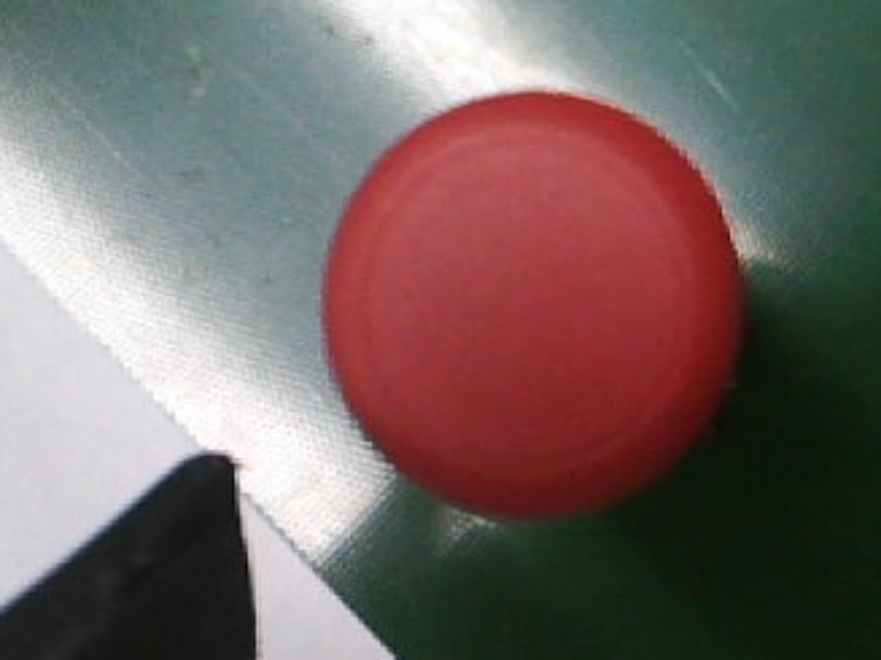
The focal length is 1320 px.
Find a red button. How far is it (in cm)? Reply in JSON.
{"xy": [534, 292], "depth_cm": 10.7}
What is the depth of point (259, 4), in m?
0.196
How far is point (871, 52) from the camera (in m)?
0.190
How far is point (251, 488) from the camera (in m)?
0.190
